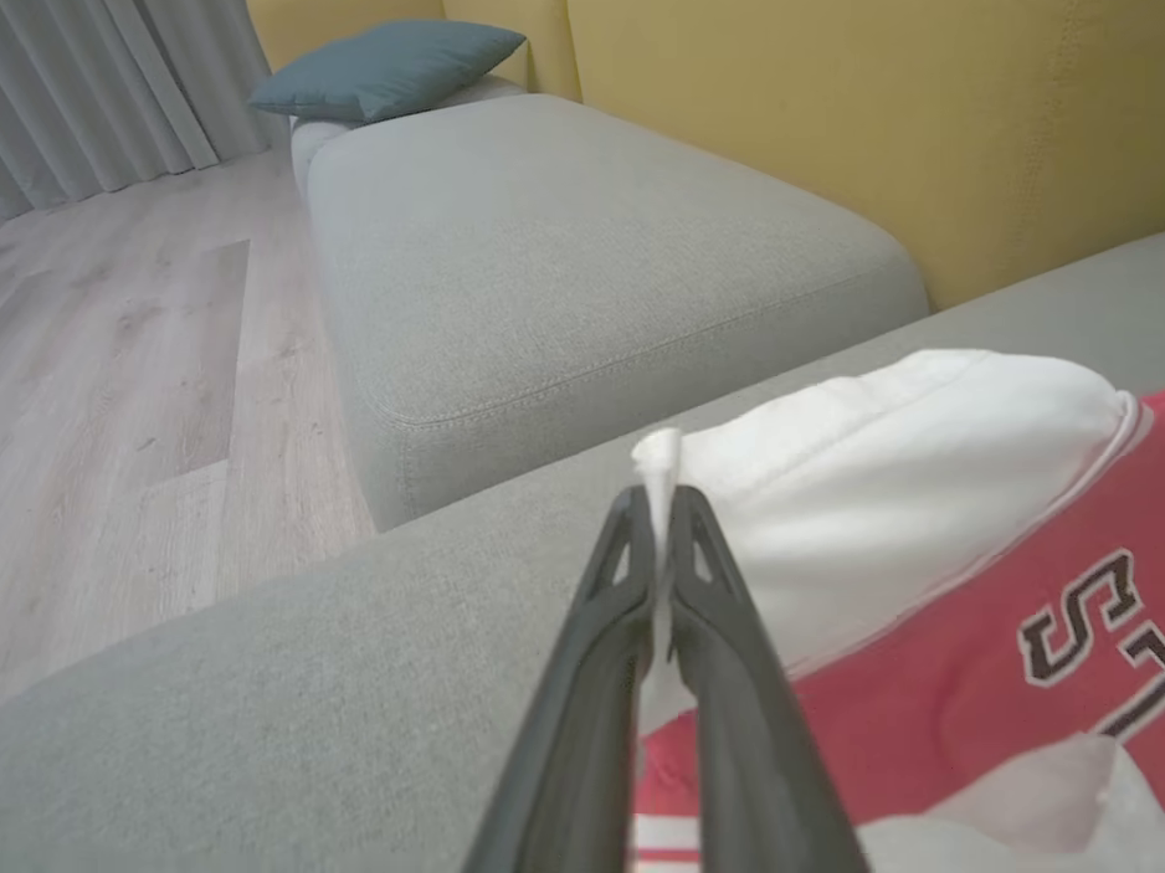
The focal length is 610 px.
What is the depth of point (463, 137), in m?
0.998
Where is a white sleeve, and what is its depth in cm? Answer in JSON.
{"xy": [894, 476], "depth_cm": 12.4}
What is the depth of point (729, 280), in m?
0.541
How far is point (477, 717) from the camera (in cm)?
22.7
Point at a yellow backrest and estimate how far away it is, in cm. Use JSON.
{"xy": [857, 103], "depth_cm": 65.4}
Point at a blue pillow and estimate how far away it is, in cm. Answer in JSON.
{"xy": [385, 66], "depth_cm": 126.8}
